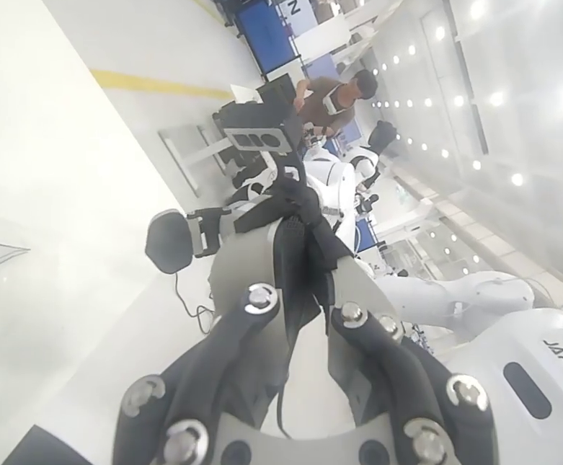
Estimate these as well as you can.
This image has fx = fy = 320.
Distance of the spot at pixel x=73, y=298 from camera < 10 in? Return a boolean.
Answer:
false
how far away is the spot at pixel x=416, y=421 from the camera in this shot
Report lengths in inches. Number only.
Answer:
2.4
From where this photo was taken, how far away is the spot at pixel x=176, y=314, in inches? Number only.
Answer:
63.6
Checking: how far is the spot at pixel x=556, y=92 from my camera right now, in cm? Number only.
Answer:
419.6
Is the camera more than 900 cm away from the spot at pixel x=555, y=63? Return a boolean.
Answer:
false
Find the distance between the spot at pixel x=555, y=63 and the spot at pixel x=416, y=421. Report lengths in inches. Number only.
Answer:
236.8
